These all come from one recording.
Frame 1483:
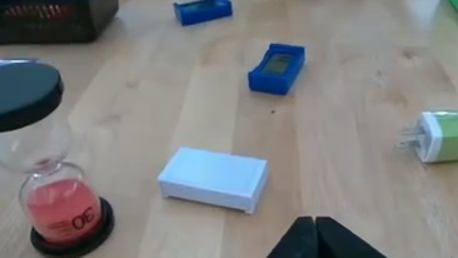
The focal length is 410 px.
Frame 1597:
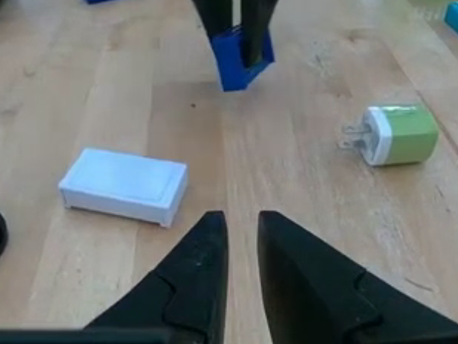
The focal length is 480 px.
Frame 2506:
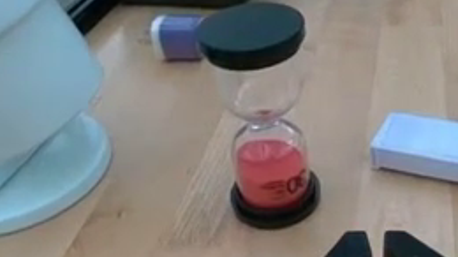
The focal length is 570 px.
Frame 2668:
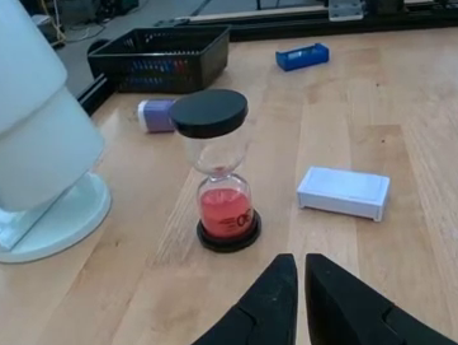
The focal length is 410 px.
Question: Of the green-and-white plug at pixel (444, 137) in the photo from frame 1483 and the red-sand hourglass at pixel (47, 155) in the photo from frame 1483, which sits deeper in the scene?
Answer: green-and-white plug

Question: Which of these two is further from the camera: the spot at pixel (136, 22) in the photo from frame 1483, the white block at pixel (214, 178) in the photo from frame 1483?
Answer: spot at pixel (136, 22) in the photo from frame 1483

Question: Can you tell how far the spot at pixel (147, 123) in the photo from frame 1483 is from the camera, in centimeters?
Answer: 33.0

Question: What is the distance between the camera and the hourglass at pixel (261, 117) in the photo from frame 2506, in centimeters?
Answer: 25.6

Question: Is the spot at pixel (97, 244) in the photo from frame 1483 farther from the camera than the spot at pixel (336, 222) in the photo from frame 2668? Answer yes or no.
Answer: No.

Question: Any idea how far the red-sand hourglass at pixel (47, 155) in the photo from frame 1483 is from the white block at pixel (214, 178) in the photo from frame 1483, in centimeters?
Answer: 9.1

